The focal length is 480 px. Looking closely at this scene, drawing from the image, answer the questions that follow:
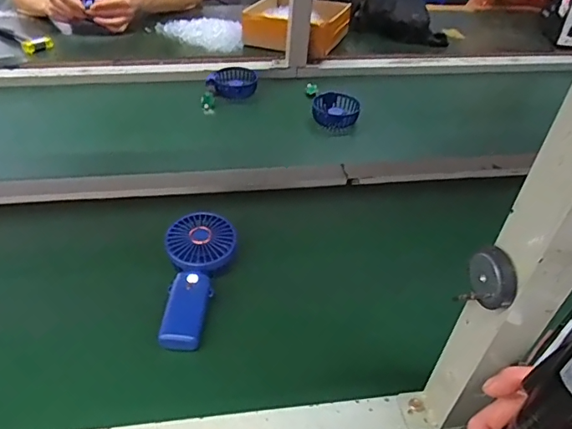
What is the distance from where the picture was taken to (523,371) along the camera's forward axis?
0.989 ft

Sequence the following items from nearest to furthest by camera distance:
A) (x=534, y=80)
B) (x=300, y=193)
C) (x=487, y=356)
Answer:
1. (x=487, y=356)
2. (x=300, y=193)
3. (x=534, y=80)

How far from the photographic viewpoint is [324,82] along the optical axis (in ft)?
3.513

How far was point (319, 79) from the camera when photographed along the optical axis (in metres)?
1.066

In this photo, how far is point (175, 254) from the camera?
0.580 metres

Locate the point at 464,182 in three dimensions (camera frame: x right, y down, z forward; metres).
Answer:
(0.282, -0.050, 0.783)

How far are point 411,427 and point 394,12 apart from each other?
0.983 metres

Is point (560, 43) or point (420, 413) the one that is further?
point (560, 43)

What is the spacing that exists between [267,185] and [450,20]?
0.867 metres

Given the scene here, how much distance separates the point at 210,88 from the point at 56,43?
0.443 m

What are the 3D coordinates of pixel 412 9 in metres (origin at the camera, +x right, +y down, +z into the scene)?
(0.293, -0.477, 1.147)

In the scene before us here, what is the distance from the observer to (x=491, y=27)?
1.191m

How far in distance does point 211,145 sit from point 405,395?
518 mm

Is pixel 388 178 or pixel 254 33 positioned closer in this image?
pixel 388 178

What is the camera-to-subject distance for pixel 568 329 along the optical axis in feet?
1.308

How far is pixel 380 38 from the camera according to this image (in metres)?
1.264

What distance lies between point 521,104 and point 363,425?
3.120 ft

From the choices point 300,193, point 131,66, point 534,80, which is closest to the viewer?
point 300,193

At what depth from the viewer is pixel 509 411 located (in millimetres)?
312

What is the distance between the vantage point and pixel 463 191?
767mm

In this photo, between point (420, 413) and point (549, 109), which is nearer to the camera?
point (420, 413)

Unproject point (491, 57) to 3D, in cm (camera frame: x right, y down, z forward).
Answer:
(45.9, -35.3, 111.3)

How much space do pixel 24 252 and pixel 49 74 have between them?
498 mm
